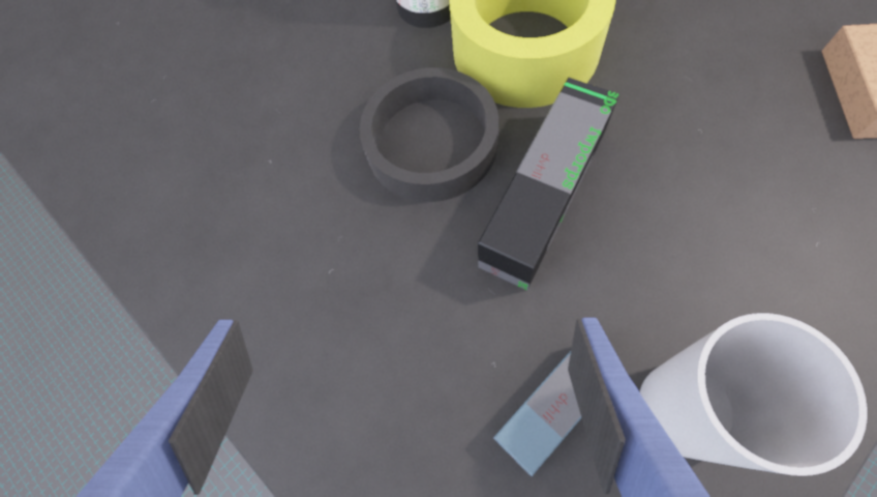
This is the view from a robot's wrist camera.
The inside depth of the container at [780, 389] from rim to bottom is 8.9 cm.
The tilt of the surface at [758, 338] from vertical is 2°.
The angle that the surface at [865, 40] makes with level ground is 0°.
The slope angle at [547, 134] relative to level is 0°.
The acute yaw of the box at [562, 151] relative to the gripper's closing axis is 62°.
